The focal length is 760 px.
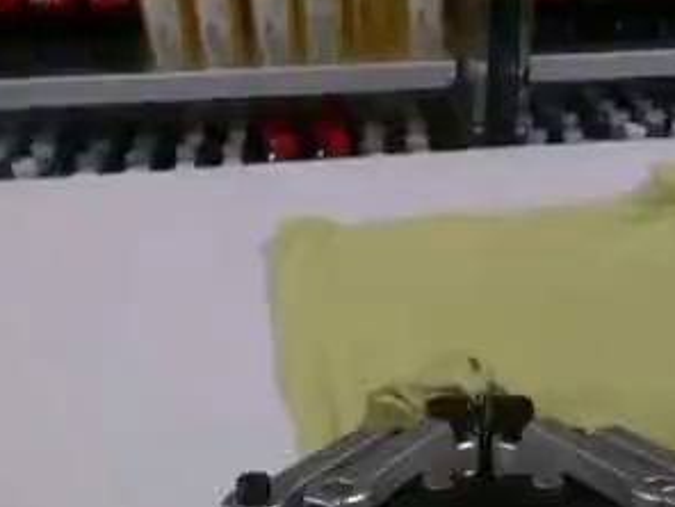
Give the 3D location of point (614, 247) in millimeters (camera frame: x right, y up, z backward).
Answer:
(170, 3, -445)

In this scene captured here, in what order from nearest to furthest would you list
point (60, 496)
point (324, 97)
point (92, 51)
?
point (60, 496) → point (92, 51) → point (324, 97)

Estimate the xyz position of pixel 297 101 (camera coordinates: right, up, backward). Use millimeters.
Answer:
(-63, 254, -1264)

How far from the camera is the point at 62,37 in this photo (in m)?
1.082

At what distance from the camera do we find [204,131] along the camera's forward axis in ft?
4.228

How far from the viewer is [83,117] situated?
1.313 m

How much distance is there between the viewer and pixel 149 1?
3.448 feet

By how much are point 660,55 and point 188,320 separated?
36.73 inches

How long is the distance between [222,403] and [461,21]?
809mm

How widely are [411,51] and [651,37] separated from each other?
38.0 cm

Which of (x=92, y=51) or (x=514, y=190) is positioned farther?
(x=92, y=51)

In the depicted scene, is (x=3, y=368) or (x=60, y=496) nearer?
(x=60, y=496)

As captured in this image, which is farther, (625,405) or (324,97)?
(324,97)

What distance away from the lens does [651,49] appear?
1.088 metres

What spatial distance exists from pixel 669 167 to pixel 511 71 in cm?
49.7

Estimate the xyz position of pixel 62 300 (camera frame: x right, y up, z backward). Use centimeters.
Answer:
(-15.3, -2.6, -45.0)

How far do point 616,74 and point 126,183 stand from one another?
81.0 centimetres

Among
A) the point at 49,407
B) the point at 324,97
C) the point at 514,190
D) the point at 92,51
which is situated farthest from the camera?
the point at 324,97

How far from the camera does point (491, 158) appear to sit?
1.978ft

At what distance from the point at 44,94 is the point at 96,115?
223mm

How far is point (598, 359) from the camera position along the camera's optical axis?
356 millimetres

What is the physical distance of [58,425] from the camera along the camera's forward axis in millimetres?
357

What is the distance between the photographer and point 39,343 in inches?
16.26
